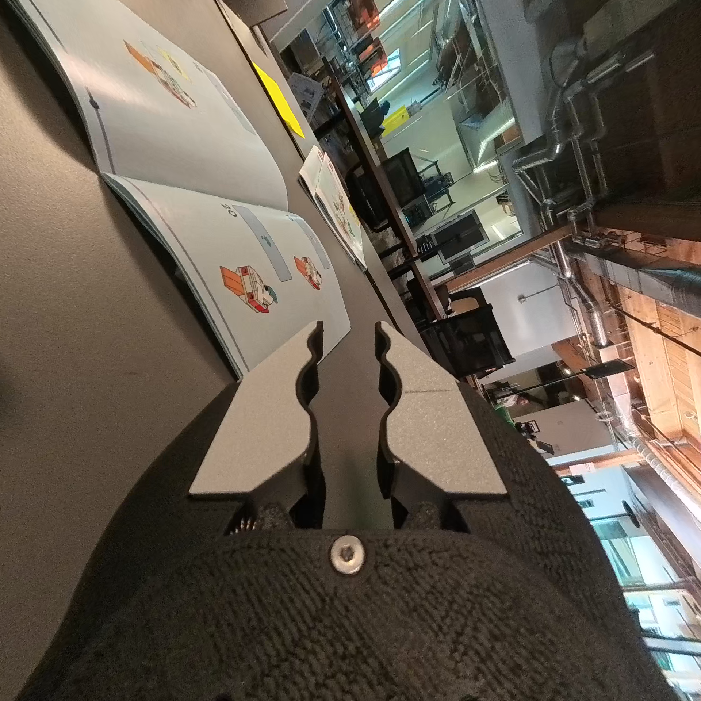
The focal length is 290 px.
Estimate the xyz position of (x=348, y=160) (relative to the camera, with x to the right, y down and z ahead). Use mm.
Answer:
(-39, -3085, 4784)

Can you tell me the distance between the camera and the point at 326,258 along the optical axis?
27.4 cm

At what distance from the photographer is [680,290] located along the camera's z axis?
2.703 meters

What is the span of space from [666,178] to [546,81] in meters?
1.831

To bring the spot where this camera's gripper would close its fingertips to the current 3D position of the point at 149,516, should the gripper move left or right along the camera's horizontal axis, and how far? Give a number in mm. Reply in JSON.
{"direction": "left", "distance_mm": 40}

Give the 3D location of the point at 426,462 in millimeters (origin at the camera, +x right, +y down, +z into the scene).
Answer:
(18, 27, 70)

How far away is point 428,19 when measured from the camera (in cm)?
473.9

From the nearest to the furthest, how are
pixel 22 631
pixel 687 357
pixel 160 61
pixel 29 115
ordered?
1. pixel 22 631
2. pixel 29 115
3. pixel 160 61
4. pixel 687 357

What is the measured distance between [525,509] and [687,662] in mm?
7389

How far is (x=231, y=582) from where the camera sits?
47 millimetres

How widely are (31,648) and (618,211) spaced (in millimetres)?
5240

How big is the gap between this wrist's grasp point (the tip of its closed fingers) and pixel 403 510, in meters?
0.146

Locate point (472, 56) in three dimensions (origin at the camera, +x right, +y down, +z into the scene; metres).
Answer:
(1.978, -4.756, 4.762)

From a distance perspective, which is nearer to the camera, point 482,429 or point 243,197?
point 482,429

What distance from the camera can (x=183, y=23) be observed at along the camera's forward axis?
24.0 cm

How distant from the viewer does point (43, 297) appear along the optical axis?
8.7 centimetres

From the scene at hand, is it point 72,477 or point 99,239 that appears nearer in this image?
point 72,477

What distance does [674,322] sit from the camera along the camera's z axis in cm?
372.6

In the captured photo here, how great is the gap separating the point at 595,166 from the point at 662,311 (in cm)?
213.1

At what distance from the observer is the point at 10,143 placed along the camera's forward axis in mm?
95

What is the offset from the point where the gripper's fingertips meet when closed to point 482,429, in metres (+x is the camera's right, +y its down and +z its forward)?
(0.035, 0.035, -0.075)

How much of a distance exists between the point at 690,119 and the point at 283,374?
184.63 inches

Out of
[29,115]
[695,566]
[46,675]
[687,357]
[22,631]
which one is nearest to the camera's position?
[46,675]

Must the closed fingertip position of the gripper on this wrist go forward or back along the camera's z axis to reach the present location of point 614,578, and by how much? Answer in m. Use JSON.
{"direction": "back", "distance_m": 0.103}

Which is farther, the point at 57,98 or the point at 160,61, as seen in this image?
the point at 160,61

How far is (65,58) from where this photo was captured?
0.113m

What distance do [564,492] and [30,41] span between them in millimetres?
236
